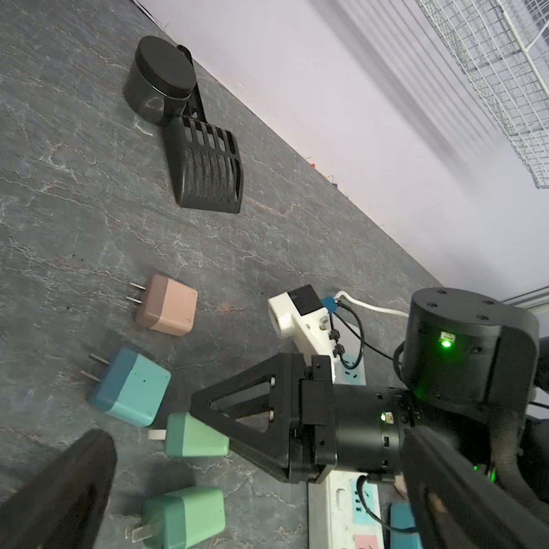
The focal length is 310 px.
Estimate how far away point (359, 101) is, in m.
0.52
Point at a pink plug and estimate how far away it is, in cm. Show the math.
Pixel: (167, 307)
Edge pixels: (154, 329), (171, 279)
Apparent size = sqrt((171 - 154)^2 + (329 - 279)^2) = 53 px
True size: about 4.3 cm
Distance from the camera = focal length * true size / apparent size = 310 * 4.3 / 53 = 25.2 cm
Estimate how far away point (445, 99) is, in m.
0.50
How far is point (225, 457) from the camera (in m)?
0.27
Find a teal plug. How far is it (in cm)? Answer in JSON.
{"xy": [132, 392], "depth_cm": 22.3}
